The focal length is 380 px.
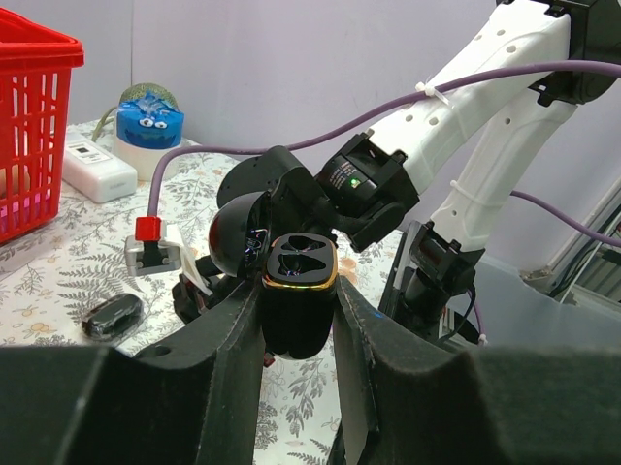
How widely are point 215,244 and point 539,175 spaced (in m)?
0.753

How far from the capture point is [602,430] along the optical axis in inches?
1.22

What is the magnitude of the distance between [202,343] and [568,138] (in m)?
0.782

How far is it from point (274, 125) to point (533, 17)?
590mm

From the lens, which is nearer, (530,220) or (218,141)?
(530,220)

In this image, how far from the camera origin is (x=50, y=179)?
0.483 m

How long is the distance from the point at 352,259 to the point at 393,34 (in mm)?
412

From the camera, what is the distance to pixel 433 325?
553mm

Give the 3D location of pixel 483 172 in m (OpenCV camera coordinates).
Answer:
(0.208, -0.073, 0.436)

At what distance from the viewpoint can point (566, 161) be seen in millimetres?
678

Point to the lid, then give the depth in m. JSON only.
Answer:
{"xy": [236, 237], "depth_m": 0.123}

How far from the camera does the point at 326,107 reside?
78.1 centimetres

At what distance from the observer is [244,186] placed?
0.284 metres

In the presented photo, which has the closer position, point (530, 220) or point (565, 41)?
point (565, 41)

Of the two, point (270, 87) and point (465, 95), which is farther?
point (270, 87)

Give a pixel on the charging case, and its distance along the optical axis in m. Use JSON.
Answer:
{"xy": [301, 267], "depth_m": 0.127}

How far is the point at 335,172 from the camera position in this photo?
0.339m

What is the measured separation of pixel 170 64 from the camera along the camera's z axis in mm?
866

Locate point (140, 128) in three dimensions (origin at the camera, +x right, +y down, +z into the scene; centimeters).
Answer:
(-27.0, -17.9, 62.7)
